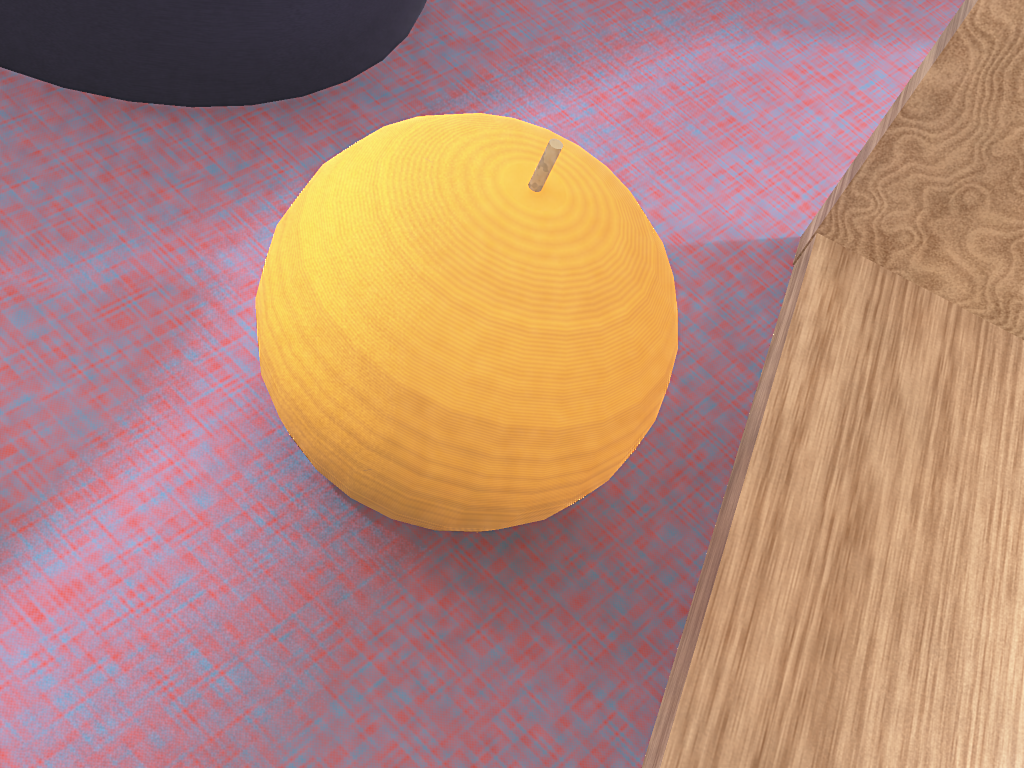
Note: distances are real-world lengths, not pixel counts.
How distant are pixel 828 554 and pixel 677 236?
102mm

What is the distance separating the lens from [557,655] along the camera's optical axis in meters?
0.29

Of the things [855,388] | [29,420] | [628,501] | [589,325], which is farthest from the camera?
[855,388]

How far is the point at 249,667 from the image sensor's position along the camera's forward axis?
27.0cm

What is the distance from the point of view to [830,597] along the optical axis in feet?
1.02

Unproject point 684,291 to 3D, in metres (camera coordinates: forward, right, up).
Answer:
(0.372, 0.042, 0.022)

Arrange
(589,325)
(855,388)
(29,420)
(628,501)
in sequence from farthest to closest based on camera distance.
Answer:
1. (855,388)
2. (628,501)
3. (29,420)
4. (589,325)

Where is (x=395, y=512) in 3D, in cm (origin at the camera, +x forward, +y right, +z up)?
(27.4, -2.1, -2.3)

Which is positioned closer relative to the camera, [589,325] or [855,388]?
[589,325]

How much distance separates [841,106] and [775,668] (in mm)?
210

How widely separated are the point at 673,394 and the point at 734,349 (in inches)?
1.01

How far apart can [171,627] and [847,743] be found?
0.416ft

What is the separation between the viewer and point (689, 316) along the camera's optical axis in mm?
367

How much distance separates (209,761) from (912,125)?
21.4 cm

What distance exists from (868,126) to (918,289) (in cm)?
8.0

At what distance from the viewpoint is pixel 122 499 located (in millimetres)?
282

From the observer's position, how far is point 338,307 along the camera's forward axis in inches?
10.06

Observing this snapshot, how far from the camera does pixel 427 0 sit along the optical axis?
410 millimetres

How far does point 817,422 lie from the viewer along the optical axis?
34.1 centimetres

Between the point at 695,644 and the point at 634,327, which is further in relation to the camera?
the point at 695,644

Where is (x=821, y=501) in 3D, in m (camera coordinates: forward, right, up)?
(0.326, 0.066, -0.025)

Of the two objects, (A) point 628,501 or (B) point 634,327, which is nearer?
(B) point 634,327

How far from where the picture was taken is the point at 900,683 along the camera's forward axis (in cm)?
30.2
